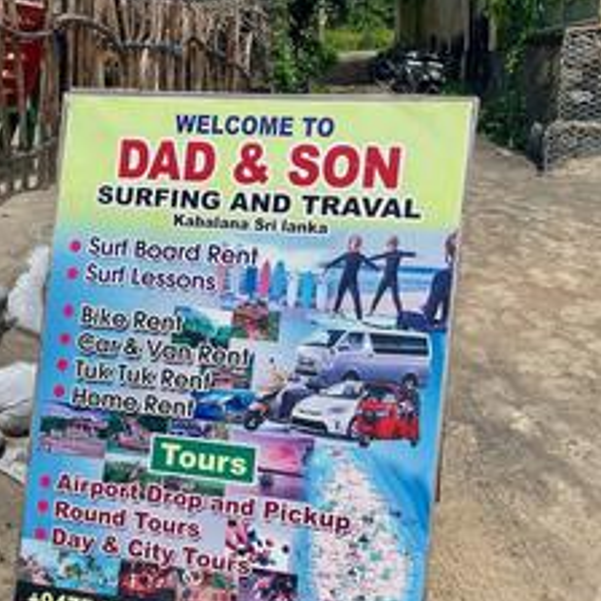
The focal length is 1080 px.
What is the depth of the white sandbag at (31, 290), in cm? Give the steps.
Edges: (39, 245), (28, 333)
Physical size ≈ 37.5 cm
Size in pixels = √((39 − 28)² + (333 − 245)²) = 89 px
Depth = focal length × physical size / size in pixels = 1080 × 37.5 / 89 = 455.1 cm
